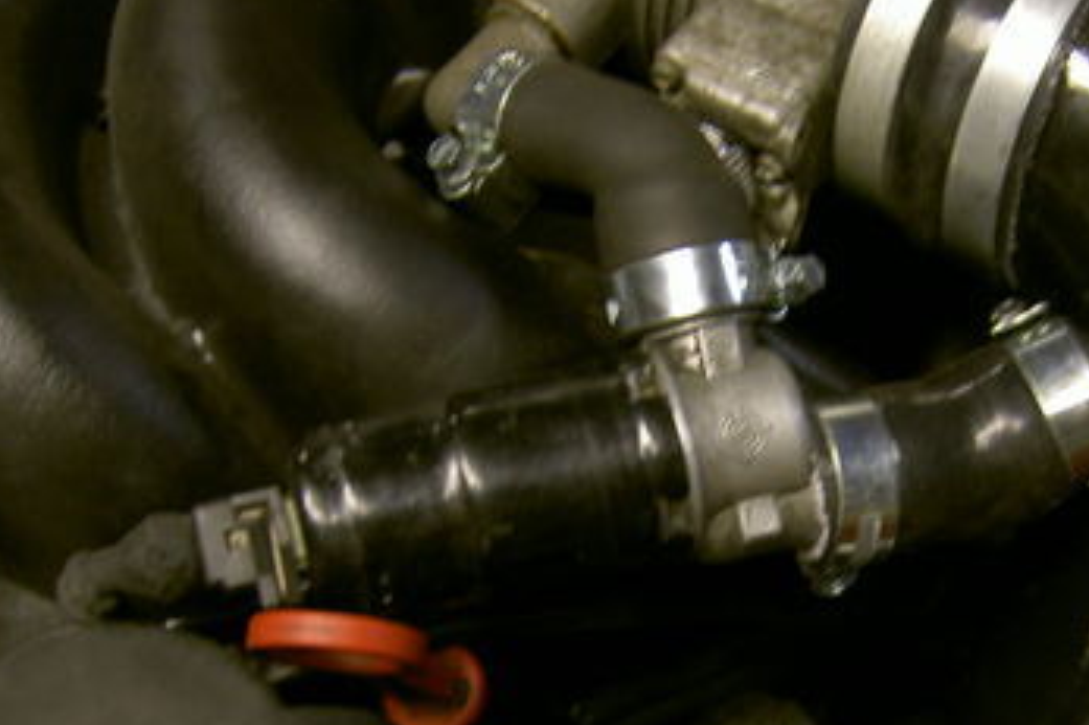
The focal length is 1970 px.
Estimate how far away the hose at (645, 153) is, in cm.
40.5
